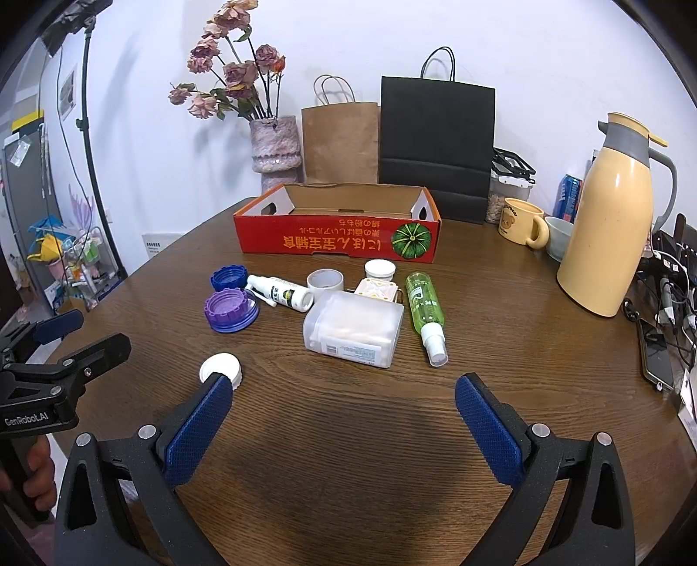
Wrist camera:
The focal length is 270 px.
1. Suppose one were moved onto the camera's line of sight to the other, both keeping their distances. Which of the yellow mug or the green spray bottle seen at (427, 315) would be blocked?
The yellow mug.
2. From which side should air be blown at the yellow mug to move it away from the photo's middle, left or right?
Left.
3. Moving straight from the camera at a steady speed, which of the green spray bottle seen at (427, 315) or the yellow mug would be reached sooner?
The green spray bottle.
4. From the middle of the image, which direction, right or left, should a sideways sweep go so that it meets the yellow mug on its way to the border?
Right.
